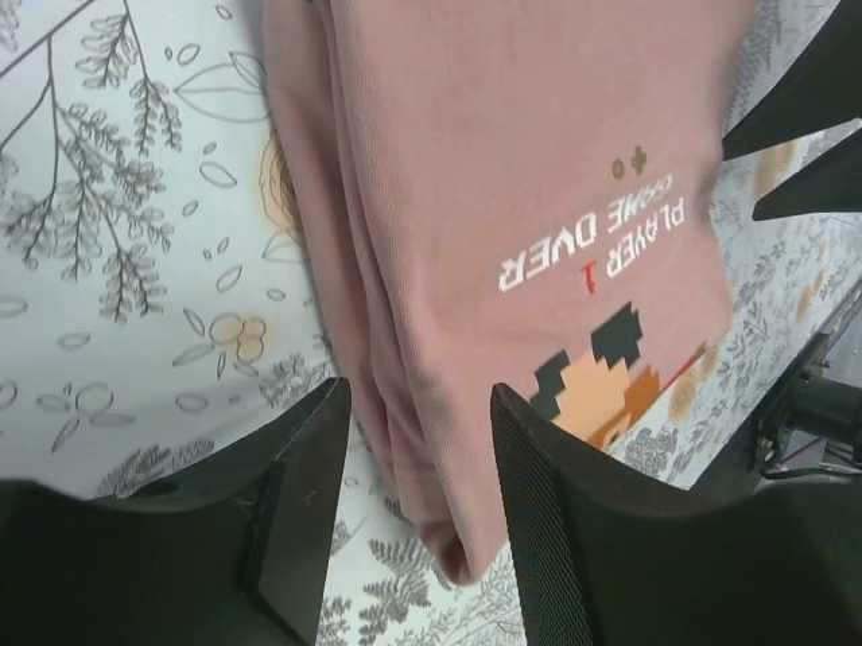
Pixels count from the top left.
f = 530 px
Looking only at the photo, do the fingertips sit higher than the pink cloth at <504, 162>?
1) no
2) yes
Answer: 1)
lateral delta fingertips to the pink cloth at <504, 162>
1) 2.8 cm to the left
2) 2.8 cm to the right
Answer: 2)
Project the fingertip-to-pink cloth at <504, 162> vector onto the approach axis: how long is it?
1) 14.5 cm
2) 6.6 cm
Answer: 2)
